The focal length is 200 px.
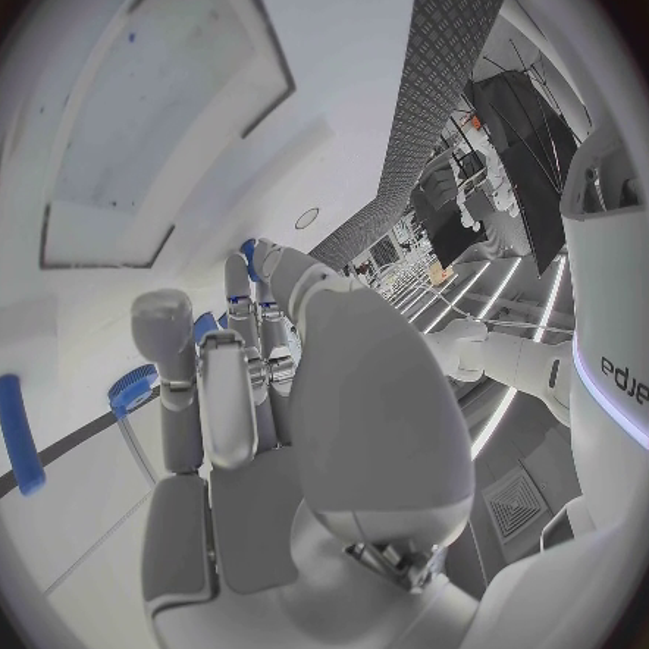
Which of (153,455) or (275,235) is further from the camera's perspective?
(153,455)

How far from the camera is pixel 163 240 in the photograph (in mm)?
60

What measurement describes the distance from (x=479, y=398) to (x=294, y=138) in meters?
4.063

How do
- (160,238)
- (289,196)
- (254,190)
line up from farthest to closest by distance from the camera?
(289,196), (254,190), (160,238)

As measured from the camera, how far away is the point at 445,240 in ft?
8.643

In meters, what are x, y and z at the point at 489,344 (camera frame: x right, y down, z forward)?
(0.384, 0.036, 0.370)

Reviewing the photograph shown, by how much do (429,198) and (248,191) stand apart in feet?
6.637

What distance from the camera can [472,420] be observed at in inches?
106.02

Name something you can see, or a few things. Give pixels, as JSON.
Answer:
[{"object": "blue cylinder", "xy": [19, 435]}]

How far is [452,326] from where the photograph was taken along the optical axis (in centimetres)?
41.0

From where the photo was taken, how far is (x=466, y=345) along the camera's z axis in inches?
15.19

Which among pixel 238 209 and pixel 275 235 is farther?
pixel 275 235

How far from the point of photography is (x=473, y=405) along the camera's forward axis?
284.3cm

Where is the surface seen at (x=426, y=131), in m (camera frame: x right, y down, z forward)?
(0.101, -0.149, 0.143)

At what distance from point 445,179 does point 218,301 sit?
2044mm

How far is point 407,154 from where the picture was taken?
0.170 metres

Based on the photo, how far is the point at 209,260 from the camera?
9.9cm

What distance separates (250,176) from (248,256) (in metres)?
0.052
